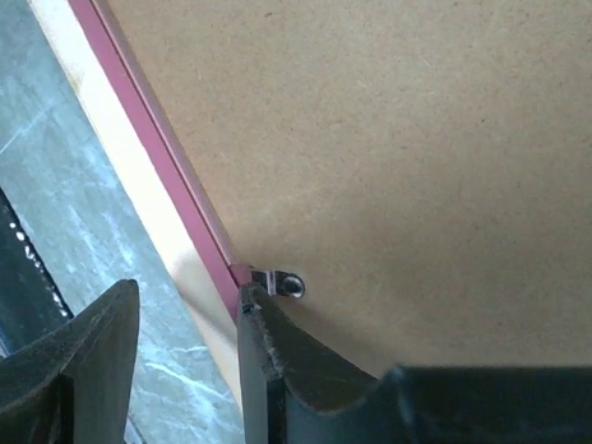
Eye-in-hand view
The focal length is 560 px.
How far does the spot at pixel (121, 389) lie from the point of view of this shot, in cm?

Approx. 11.6 centimetres

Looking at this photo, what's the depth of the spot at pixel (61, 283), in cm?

Approx. 22.2 centimetres

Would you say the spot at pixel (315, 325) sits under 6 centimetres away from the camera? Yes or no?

No

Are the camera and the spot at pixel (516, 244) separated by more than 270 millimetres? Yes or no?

No

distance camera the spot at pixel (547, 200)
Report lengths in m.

Approx. 0.112 metres

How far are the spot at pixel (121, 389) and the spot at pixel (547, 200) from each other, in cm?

Approx. 9.4 centimetres

